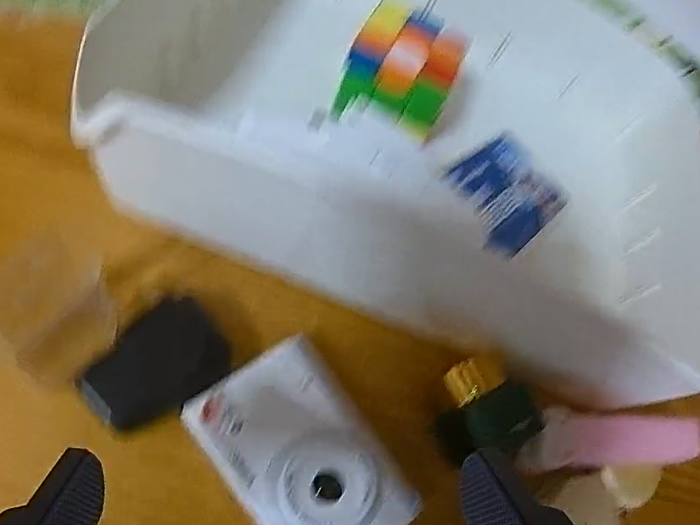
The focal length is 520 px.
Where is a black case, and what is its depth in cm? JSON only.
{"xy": [157, 364], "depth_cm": 18.8}
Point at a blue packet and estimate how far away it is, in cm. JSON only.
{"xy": [509, 194], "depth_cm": 23.6}
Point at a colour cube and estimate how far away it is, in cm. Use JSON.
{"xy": [403, 67], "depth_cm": 22.3}
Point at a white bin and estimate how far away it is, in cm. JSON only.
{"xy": [411, 275], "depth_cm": 17.8}
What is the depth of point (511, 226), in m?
0.23
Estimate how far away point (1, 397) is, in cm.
19.6
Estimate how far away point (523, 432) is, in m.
0.19
